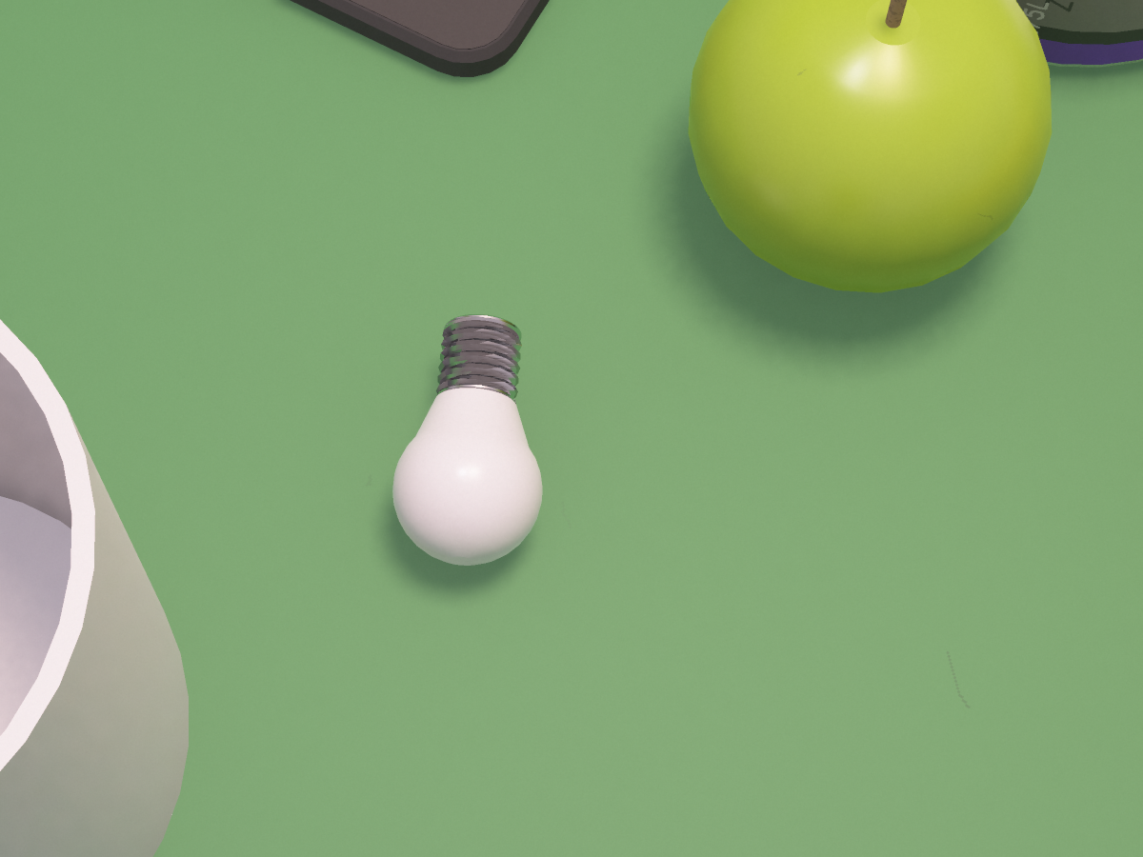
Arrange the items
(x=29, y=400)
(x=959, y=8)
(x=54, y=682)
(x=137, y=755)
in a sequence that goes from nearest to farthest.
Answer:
(x=54, y=682) → (x=29, y=400) → (x=137, y=755) → (x=959, y=8)

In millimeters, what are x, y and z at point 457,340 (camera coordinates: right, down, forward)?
(-19, -15, 386)

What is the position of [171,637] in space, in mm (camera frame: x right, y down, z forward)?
(-65, 34, 371)

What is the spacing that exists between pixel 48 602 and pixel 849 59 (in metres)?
0.159

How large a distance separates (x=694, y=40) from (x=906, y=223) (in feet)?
0.259

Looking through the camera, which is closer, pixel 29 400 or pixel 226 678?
pixel 29 400

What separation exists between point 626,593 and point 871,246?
7.2 cm

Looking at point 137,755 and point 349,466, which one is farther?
point 349,466

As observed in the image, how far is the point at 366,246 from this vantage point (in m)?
0.411

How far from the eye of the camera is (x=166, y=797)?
14.30 inches

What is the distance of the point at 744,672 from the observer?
15.03 inches

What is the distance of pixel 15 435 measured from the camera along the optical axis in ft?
1.147

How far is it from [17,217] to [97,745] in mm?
133

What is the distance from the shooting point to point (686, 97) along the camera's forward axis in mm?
424

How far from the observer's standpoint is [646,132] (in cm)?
42.1

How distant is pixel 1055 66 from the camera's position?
1.406 feet

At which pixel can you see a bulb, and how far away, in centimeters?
(471,451), 37.0 centimeters

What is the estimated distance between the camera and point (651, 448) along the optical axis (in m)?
0.397
